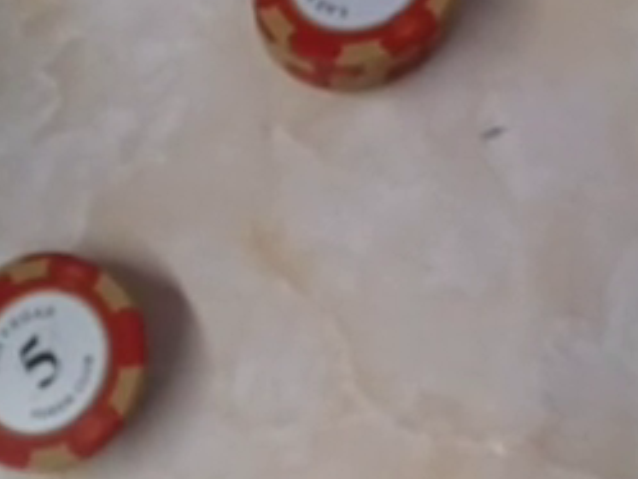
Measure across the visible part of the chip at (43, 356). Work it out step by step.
Physical size ≈ 4.0 cm
Endpoints: (43, 254), (43, 470)
Size in pixels = 470 - 254 = 216 px
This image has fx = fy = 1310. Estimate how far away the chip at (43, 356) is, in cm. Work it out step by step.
Depth = focal length × physical size / size in pixels = 1310 × 4.0 / 216 = 24.3 cm
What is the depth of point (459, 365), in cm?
22.7
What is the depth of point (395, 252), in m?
0.238
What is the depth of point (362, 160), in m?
0.248
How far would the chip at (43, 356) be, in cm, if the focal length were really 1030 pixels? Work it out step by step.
Depth = focal length × physical size / size in pixels = 1030 × 4.0 / 216 = 19.1 cm
